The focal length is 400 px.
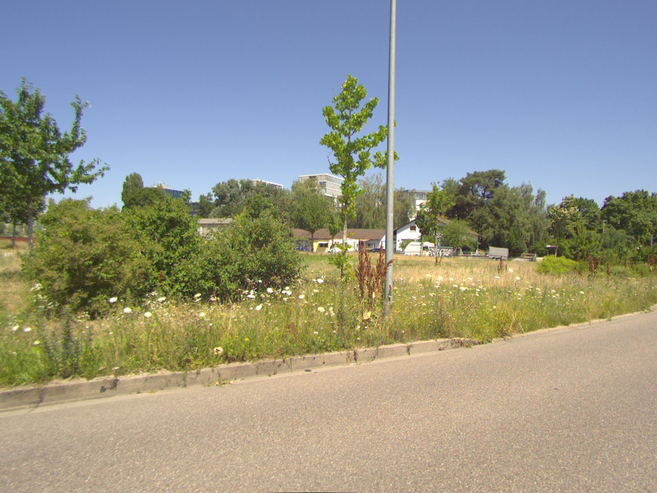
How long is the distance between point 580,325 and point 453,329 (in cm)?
374

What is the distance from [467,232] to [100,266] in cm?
6907

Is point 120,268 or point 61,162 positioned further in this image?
point 61,162

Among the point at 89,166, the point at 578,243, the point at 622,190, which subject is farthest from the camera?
the point at 622,190

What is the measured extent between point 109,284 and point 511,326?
24.0ft

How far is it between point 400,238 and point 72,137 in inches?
2746

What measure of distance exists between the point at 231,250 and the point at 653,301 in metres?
13.1

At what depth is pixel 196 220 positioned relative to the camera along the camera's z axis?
932 centimetres

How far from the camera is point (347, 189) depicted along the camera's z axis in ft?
33.0

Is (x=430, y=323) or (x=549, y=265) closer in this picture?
(x=430, y=323)

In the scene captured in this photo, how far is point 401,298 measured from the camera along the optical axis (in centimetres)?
804

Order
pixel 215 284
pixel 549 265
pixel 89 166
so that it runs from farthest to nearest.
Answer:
pixel 549 265 > pixel 89 166 > pixel 215 284

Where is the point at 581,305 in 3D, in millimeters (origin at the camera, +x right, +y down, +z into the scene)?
(6271, 1418, 10295)

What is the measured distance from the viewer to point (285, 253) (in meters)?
8.39

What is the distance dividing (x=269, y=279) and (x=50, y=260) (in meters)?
4.08

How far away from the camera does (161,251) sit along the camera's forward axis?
7.99m

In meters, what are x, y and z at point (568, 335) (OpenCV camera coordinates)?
(4.53, 1.61, 7.83)

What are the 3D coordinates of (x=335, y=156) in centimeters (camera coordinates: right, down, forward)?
(16, -219, 1031)

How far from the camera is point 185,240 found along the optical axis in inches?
334

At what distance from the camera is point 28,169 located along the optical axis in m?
10.6

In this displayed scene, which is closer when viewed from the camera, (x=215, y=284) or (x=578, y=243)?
(x=215, y=284)

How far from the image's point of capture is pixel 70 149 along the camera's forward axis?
40.4 ft

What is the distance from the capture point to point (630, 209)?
5744cm
